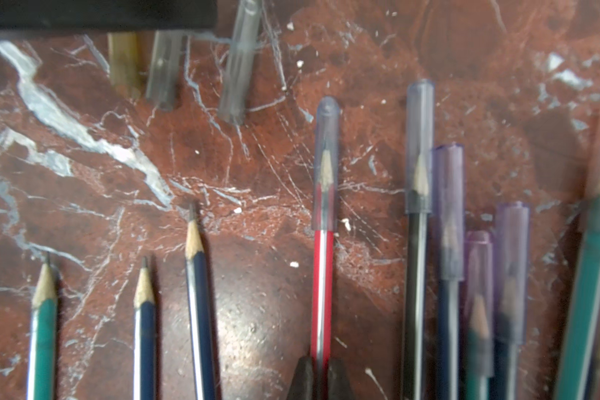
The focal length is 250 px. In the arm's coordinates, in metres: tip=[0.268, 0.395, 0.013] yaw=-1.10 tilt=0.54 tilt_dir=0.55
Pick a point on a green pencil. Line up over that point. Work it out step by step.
Green pencil: at (41, 357)
Where the gripper would land: (319, 368)
Offset right in the image ~ -0.110 m
Offset up in the image ~ 0.001 m
Image right, in the arm's axes = (cos(yaw), sin(yaw)) = (cos(-1.10), sin(-1.10)) = (0.454, -0.891)
Image up, in the arm's axes = (-sin(yaw), cos(yaw)) = (0.891, 0.454)
Move = offset right * image right + offset up * image up = -0.110 * (0.454, -0.891) + 0.001 * (0.891, 0.454) = (-0.049, 0.098) m
Goal = tip + move = (0.268, 0.395) + (-0.049, 0.098) = (0.219, 0.493) m
Distance to move = sqrt((-0.049)**2 + 0.098**2) = 0.110 m
Lined up to begin with (within 0.02 m)? 0.110 >= 0.02, so no
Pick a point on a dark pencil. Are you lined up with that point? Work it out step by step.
Dark pencil: at (197, 279)
Where the gripper would land: (319, 368)
Offset right in the image ~ -0.048 m
Offset up in the image ~ 0.030 m
Image right, in the arm's axes = (cos(yaw), sin(yaw)) = (cos(-1.10), sin(-1.10)) = (0.454, -0.891)
Image up, in the arm's axes = (-sin(yaw), cos(yaw)) = (0.891, 0.454)
Move = offset right * image right + offset up * image up = -0.048 * (0.454, -0.891) + 0.030 * (0.891, 0.454) = (0.005, 0.056) m
Goal = tip + move = (0.268, 0.395) + (0.005, 0.056) = (0.273, 0.451) m
Distance to move = sqrt(0.005**2 + 0.056**2) = 0.056 m
Lined up (within 0.02 m)? 0.056 >= 0.02, so no
